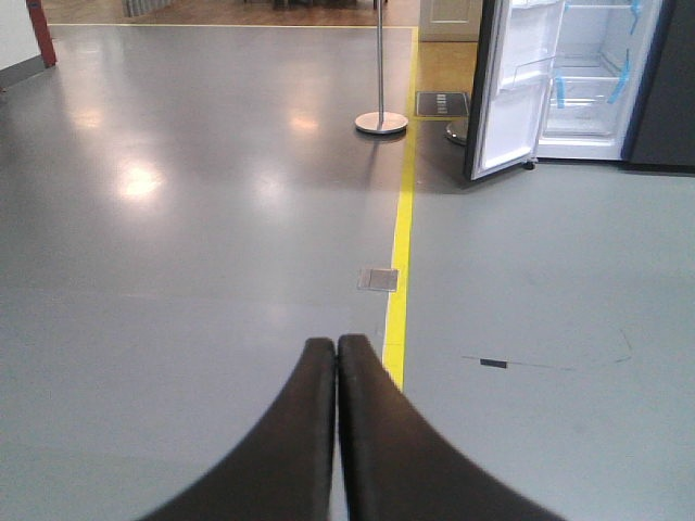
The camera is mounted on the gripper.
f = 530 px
Operator: camera to the spot at pixel x=236, y=179 distance pls
Robot: 2.31 meters
Operator: Which of the spot at pixel x=242, y=208 and the spot at pixel x=39, y=379 is the camera farther from?
Robot: The spot at pixel x=242, y=208
Operator: how about the spot at pixel x=492, y=455, is it farther than 0.48 meters from the camera
Robot: Yes
Operator: Estimate the distance that separates the spot at pixel x=236, y=179 and the spot at pixel x=256, y=460.
Robot: 2.29 meters
Operator: Which has the larger depth value, the spot at pixel x=256, y=460 or the spot at pixel x=550, y=323?
Robot: The spot at pixel x=550, y=323
Operator: how far the spot at pixel x=550, y=323 from the spot at pixel x=96, y=389
Robot: 1.17 meters
Operator: Report the depth value at the spot at pixel x=96, y=389.
Robot: 1.31 meters
